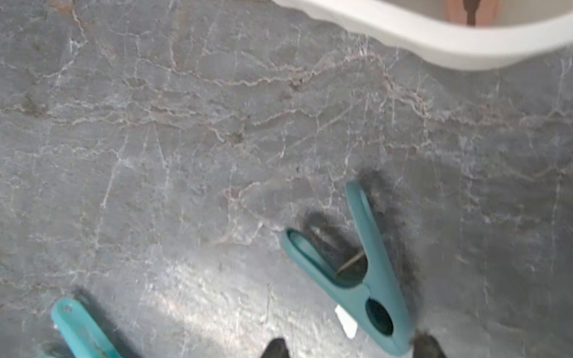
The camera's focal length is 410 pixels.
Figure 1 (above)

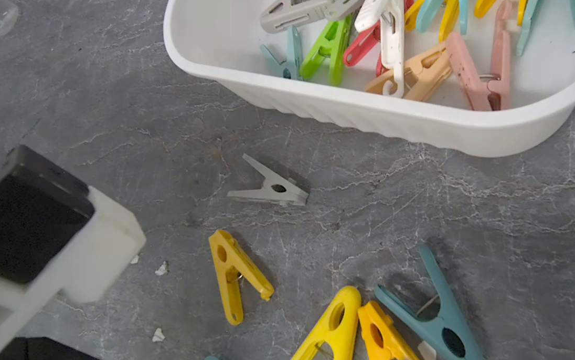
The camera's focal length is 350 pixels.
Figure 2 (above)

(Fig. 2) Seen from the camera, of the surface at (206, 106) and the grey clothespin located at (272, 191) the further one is the surface at (206, 106).
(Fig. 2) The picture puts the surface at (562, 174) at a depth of 15.4 centimeters.
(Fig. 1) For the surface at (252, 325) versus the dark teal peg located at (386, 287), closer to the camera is the dark teal peg located at (386, 287).
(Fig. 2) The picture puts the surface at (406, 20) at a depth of 21.5 centimeters.
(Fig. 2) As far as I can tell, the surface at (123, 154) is 33.5 centimeters from the camera.
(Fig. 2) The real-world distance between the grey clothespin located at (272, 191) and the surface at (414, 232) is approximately 9.1 centimeters.
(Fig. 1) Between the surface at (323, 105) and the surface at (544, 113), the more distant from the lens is the surface at (323, 105).
